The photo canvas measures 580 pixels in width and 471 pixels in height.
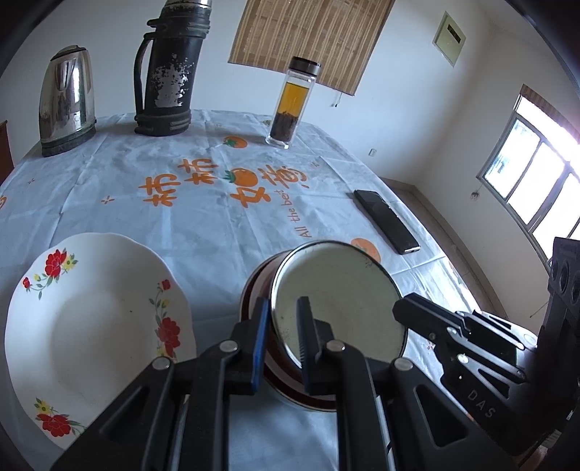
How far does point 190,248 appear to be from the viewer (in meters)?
0.220

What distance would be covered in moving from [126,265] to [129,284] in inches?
0.65

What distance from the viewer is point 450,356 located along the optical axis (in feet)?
0.272

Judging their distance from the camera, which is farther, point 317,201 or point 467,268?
point 467,268

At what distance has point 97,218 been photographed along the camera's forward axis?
0.655 ft

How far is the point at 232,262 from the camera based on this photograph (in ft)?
0.740

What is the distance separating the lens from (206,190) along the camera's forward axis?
0.291 metres

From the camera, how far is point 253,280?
0.139 meters

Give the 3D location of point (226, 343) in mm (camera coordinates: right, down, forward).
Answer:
(-23, 38, 81)

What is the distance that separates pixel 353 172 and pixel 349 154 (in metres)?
0.134

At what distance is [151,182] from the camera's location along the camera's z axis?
0.269 metres

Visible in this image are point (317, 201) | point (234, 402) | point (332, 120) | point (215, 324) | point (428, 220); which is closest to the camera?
point (234, 402)

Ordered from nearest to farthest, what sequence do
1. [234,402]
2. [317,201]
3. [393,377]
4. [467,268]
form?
[393,377], [234,402], [317,201], [467,268]

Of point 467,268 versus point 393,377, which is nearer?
point 393,377

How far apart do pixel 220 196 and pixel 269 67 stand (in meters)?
1.673

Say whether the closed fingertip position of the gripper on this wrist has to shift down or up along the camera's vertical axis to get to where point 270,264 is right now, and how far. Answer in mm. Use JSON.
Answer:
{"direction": "up", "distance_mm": 24}

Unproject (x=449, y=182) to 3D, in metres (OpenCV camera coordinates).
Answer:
(2.379, -0.944, 2.419)

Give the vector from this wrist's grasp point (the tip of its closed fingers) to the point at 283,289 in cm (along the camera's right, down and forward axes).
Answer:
(0.0, -0.7, 1.7)

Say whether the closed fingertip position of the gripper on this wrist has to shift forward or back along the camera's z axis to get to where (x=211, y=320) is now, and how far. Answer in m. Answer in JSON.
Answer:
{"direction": "forward", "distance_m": 0.047}

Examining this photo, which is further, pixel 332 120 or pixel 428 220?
pixel 428 220

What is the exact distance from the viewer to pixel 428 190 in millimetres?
2759

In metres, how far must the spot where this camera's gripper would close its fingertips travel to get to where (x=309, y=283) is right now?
0.040

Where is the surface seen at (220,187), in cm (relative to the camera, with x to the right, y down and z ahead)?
(-9.0, -8.7, 30.4)

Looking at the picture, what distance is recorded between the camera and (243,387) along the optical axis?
0.066m

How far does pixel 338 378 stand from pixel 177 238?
0.215m

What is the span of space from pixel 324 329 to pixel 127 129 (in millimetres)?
560

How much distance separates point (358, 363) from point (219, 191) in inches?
11.23
